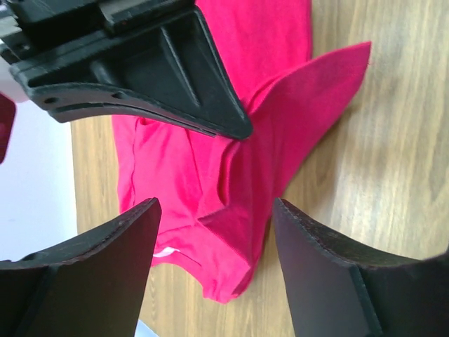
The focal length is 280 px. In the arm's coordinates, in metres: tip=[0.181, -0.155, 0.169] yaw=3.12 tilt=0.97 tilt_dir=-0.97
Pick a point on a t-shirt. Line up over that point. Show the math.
T-shirt: pixel (190, 169)
Going straight down, the gripper lands at: (325, 169)
Error right in the picture ≈ -0.184 m
Error up in the picture ≈ -0.016 m
Picture right, in the arm's axes = (cos(yaw), sin(yaw)) = (cos(3.12), sin(3.12)) = (-1.000, 0.022)
Picture up, in the arm's axes = (-sin(yaw), cos(yaw)) = (-0.022, -1.000)
Move = error right × picture right + error up × picture up = -0.184 × (-1.000, 0.022) + (-0.016) × (-0.022, -1.000) = (0.184, 0.012) m
Target = tip + move = (0.181, -0.155) + (0.184, 0.012) = (0.365, -0.143) m
Length of the move = √(0.184² + 0.012²) = 0.184 m
Lined up before moving (within 0.02 m)? 0.184 ≥ 0.02, so no
